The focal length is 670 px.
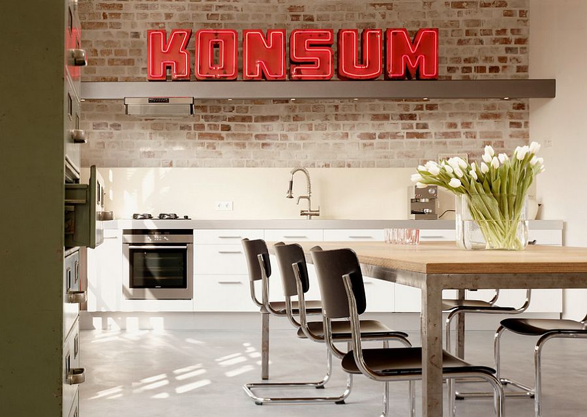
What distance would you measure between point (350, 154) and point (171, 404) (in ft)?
12.3

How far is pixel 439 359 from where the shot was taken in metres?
1.76

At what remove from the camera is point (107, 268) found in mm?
5668

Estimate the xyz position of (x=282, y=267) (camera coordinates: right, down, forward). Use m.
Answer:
(-0.05, 0.26, 2.92)

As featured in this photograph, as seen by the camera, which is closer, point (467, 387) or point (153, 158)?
point (467, 387)

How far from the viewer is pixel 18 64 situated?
166cm

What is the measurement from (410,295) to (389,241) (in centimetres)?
250

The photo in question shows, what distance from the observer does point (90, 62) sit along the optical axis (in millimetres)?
6547

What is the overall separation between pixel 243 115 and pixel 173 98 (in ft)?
2.83

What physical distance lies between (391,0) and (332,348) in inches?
201

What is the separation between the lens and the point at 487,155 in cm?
271

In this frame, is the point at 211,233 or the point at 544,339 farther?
the point at 211,233

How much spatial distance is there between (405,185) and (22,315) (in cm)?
514

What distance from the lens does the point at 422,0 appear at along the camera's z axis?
665cm

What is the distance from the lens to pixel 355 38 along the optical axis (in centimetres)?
629

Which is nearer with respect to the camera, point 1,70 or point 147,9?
point 1,70

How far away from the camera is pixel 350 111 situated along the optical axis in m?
6.57

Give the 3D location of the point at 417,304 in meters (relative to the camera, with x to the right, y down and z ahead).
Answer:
(1.06, 0.82, 5.68)

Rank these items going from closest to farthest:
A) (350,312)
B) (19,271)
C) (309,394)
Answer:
1. (19,271)
2. (350,312)
3. (309,394)

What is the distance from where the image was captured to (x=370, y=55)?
6281 mm

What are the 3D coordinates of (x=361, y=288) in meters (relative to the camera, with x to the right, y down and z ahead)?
(0.21, 0.25, 2.06)

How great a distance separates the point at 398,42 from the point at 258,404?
4.08m

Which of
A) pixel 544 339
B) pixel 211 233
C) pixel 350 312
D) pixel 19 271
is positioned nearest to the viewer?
pixel 19 271
